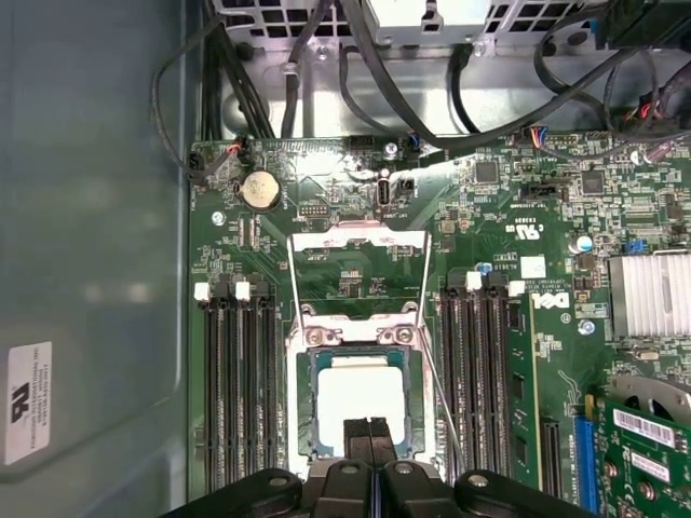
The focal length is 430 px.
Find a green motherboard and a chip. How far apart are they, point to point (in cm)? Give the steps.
Green motherboard: at (347, 254), depth ≈ 23.0 cm
Chip: at (486, 169), depth ≈ 23.3 cm
Gap across the image ≈ 8.9 cm
Depth gap = 23.3 - 23.0 = 0.3 cm
Straight-line distance = √(gap across the image² + depth gap²) = √(8.9² + 0.3²) = 8.9 cm
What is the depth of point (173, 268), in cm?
21.8
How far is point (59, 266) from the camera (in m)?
0.131
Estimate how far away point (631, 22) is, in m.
0.175
